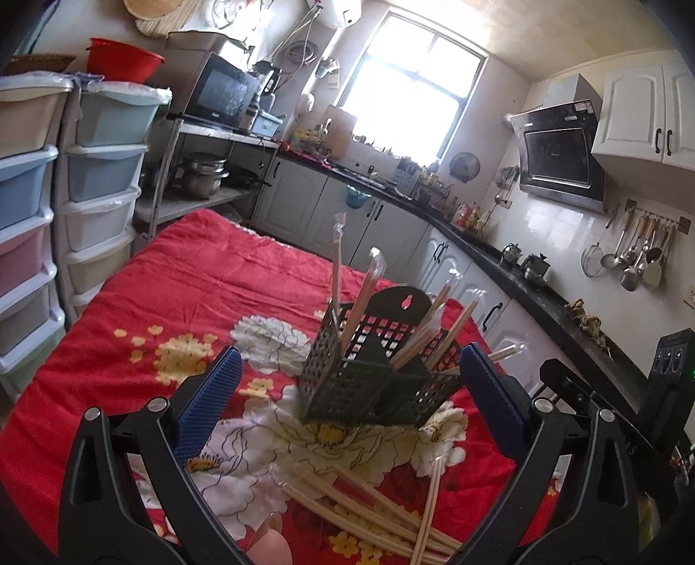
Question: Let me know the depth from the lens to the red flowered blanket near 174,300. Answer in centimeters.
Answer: Close to 31.7 centimeters.

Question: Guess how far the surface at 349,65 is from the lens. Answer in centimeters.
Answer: 193.7 centimeters or so.

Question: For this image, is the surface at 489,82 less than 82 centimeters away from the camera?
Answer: no

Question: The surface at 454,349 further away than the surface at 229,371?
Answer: yes

